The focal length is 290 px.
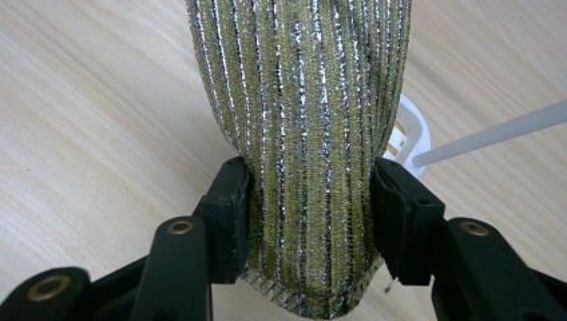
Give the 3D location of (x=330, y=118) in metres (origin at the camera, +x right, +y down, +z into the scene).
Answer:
(0.012, -0.011, 0.075)

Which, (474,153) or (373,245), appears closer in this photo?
(373,245)

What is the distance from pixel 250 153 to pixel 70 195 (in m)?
0.13

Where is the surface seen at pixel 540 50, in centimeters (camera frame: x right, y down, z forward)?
(23.9, -10.2, 26.8)

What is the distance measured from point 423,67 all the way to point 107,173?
0.23 metres

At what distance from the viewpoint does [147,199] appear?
16.1 centimetres

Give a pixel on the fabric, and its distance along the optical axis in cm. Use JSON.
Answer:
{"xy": [308, 134], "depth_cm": 7.6}

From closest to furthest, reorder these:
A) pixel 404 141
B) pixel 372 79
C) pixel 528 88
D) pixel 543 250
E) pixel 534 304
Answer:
pixel 534 304
pixel 372 79
pixel 404 141
pixel 543 250
pixel 528 88

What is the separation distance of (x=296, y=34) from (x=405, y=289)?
6.94 inches

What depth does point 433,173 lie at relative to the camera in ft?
0.69

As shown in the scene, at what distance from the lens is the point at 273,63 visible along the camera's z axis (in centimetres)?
7.2

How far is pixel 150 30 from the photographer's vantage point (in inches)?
7.26

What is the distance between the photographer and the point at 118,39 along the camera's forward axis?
0.18m

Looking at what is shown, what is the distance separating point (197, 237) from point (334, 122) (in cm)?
4.4

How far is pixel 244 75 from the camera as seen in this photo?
7.6 cm

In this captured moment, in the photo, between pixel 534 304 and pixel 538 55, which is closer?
pixel 534 304

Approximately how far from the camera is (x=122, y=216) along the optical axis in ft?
0.51

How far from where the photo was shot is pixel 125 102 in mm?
171
